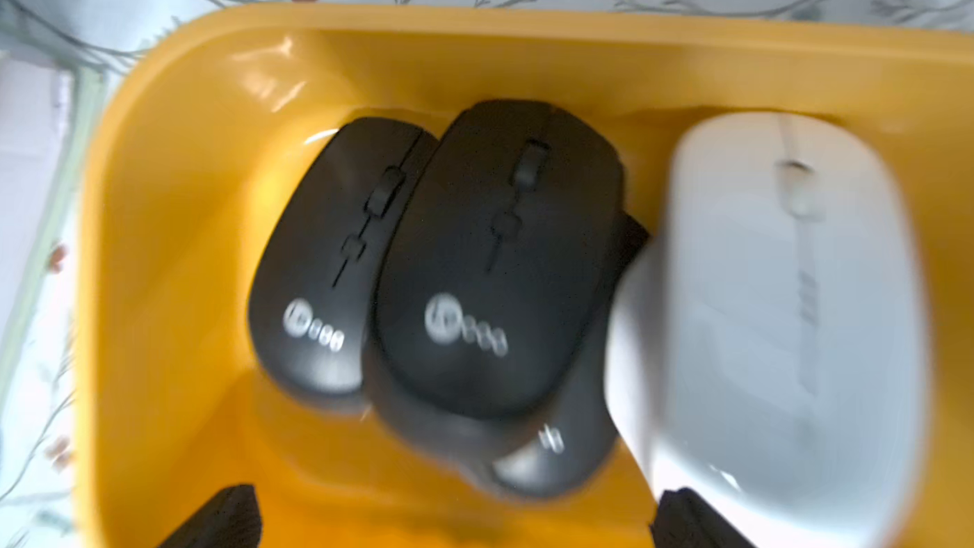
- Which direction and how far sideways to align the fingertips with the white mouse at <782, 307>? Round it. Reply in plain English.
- That's 8 cm to the right.
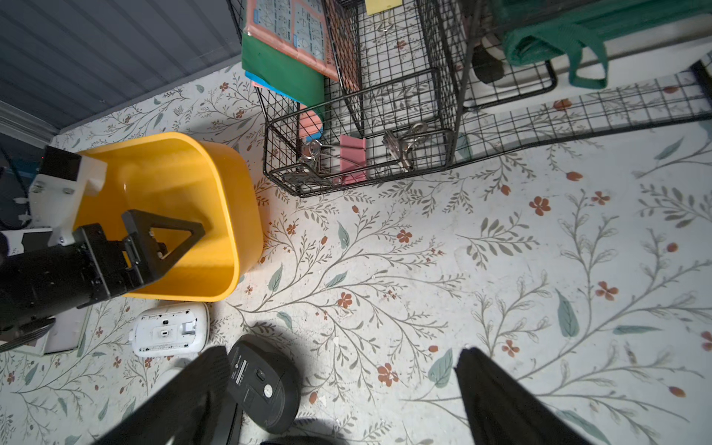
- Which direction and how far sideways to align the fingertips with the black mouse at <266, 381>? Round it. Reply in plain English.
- That's 8 cm to the left.
